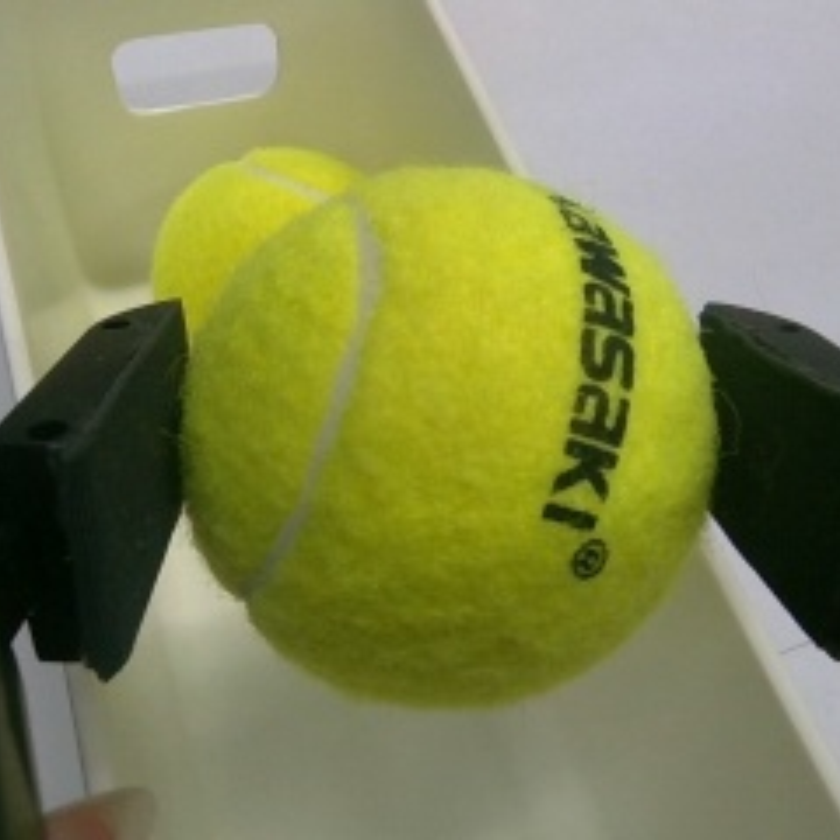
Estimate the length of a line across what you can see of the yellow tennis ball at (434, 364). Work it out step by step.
Real size ~ 5.5 cm
Edges: (434, 166), (434, 705)
Size in the image = 705 - 166 = 539 px
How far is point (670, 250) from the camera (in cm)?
26.3
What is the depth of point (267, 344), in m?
0.071
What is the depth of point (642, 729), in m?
0.144
